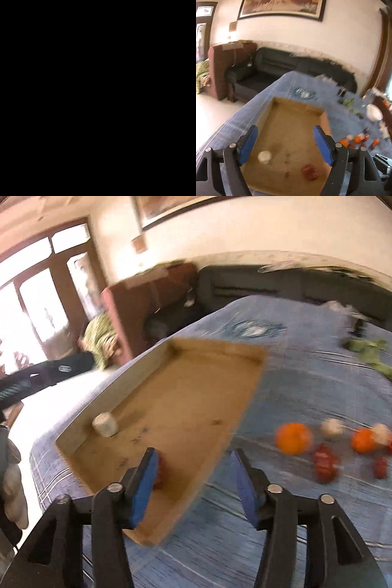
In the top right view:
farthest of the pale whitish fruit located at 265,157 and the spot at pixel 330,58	the spot at pixel 330,58
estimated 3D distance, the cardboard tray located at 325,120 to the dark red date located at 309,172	0.19 meters
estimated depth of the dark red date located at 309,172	0.15 meters
